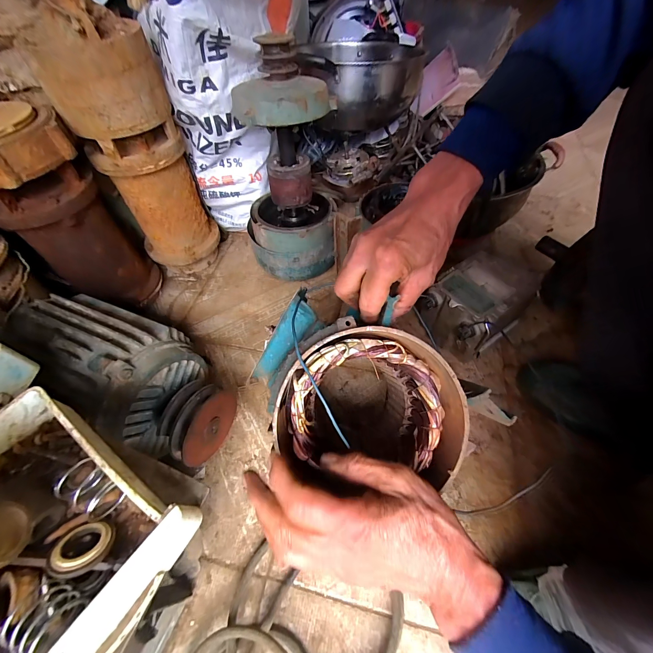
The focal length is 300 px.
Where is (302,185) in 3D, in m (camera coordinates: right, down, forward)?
(-0.042, -0.251, 0.539)

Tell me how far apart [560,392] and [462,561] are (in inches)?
13.69

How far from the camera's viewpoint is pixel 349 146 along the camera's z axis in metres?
0.81

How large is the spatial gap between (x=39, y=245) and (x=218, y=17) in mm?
422

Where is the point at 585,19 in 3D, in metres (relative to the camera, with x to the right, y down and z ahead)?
(0.186, -0.221, 0.219)

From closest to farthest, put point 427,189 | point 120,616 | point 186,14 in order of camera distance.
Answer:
point 120,616, point 427,189, point 186,14

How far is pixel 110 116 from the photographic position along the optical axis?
421 millimetres

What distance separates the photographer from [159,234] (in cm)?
60.2

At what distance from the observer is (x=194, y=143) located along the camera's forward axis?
56.5 cm

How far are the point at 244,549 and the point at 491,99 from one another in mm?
551

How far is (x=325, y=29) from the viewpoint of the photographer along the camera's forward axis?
2.647 feet

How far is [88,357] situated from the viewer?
1.146ft

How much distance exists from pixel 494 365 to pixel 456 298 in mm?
177

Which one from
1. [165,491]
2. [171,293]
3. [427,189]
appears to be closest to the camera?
[165,491]

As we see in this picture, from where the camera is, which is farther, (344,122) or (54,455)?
(344,122)

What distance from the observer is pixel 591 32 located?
220mm

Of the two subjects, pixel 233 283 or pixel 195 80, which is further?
pixel 233 283

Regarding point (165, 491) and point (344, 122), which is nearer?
point (165, 491)

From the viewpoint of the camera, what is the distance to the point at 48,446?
9.49 inches

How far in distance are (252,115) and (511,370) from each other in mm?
563

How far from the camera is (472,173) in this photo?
0.26m

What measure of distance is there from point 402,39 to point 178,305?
86.4 centimetres

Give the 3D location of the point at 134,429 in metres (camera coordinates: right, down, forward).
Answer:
(-0.225, 0.120, 0.356)
